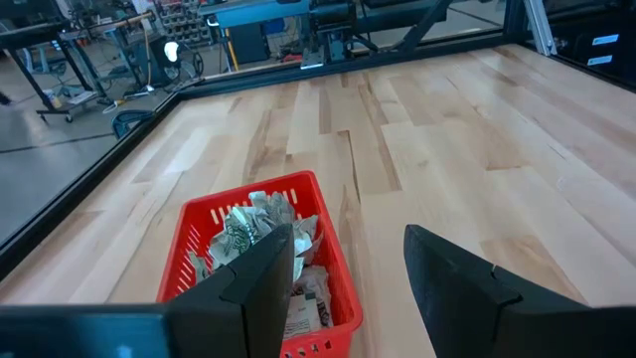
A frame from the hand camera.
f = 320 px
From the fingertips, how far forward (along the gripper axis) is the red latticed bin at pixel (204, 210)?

12.7 cm

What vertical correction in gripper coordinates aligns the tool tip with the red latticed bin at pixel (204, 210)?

down by 4.9 cm

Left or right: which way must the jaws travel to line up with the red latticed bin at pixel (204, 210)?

left

